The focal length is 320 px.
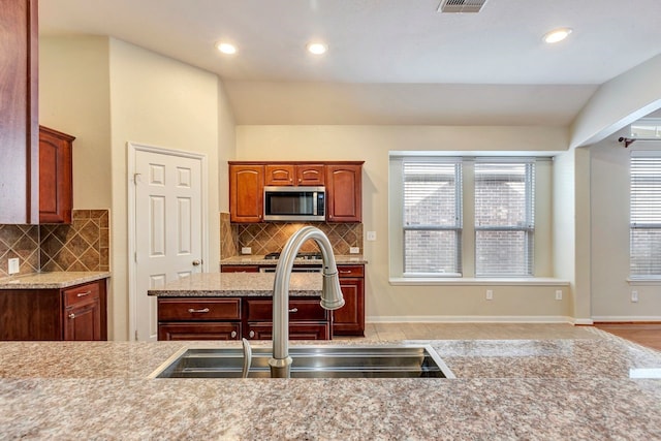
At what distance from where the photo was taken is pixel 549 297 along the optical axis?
4332 millimetres

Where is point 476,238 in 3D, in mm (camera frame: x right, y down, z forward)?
(2116, 254, 4652)

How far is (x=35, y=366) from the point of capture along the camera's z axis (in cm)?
86

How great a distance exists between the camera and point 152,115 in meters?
3.26

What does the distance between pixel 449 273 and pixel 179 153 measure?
3.87m

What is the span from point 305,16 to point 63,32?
2233 mm

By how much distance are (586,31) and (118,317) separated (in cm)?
491

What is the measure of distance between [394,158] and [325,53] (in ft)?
6.19

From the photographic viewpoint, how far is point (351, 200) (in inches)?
160

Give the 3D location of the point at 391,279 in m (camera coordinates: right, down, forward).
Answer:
(0.84, 0.81, 4.41)

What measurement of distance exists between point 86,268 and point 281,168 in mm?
2257

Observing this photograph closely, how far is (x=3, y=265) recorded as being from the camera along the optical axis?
2.68 m

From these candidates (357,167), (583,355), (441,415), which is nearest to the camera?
(441,415)

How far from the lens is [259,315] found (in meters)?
2.06

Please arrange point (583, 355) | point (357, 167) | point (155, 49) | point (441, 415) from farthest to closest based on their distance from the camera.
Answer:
point (357, 167) → point (155, 49) → point (583, 355) → point (441, 415)

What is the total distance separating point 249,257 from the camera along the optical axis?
13.5ft

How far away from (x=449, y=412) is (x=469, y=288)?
422 cm

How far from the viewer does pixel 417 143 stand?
14.3 feet

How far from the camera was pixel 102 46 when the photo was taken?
2.98m

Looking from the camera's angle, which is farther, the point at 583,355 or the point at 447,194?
the point at 447,194

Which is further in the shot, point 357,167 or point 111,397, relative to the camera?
point 357,167

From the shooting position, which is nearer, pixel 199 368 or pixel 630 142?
pixel 199 368

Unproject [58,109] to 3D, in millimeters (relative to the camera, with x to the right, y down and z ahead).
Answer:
(-2539, -1031, 2998)
